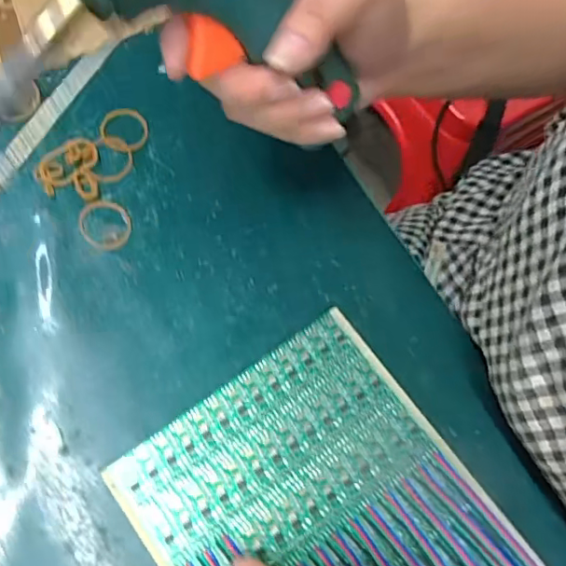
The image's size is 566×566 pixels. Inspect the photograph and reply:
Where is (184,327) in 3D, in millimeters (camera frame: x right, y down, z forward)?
(-60, 27, 311)

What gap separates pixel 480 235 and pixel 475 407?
157 millimetres

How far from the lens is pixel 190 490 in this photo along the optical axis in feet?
0.91

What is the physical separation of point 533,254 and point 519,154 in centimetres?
23.5

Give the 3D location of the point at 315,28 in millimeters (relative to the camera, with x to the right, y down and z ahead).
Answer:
(11, -106, 241)

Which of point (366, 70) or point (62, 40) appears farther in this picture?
point (366, 70)

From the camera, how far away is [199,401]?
0.30 m

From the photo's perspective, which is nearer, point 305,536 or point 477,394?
point 305,536

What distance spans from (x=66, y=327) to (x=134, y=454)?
85 millimetres

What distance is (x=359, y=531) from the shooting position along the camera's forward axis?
0.940 feet

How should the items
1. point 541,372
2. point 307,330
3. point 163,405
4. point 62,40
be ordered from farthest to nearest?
point 307,330, point 163,405, point 541,372, point 62,40

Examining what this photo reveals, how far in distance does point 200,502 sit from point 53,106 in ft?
0.68

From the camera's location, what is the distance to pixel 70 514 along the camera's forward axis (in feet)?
0.86

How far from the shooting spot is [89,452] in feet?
0.91

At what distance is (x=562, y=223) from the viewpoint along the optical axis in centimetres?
26.1

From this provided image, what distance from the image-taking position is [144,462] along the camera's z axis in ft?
0.91

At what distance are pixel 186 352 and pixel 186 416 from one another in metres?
0.04

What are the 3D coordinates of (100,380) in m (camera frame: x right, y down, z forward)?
(-0.106, 0.057, 0.292)

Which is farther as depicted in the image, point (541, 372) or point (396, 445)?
point (396, 445)

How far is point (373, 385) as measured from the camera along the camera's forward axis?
1.034 ft

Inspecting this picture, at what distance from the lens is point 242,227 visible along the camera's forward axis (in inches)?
13.50

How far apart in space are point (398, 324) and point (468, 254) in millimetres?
123

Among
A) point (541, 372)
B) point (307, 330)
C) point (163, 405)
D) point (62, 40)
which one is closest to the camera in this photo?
point (62, 40)
